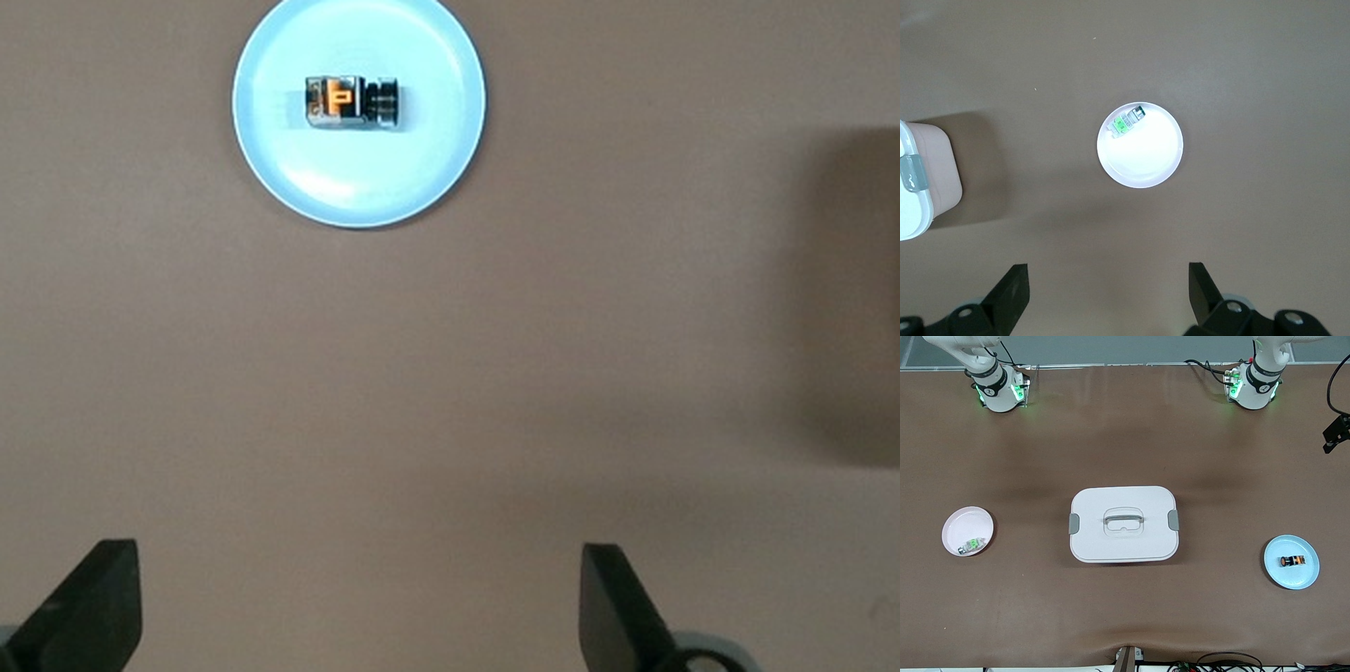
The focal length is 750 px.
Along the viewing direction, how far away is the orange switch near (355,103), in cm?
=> 51.9 cm.
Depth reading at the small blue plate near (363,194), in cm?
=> 55.8 cm.
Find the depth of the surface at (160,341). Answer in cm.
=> 56.5 cm.
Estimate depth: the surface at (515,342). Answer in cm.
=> 57.5 cm.
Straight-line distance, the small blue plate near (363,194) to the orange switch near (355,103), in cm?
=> 7.0 cm.
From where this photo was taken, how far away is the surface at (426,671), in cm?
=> 58.9 cm.
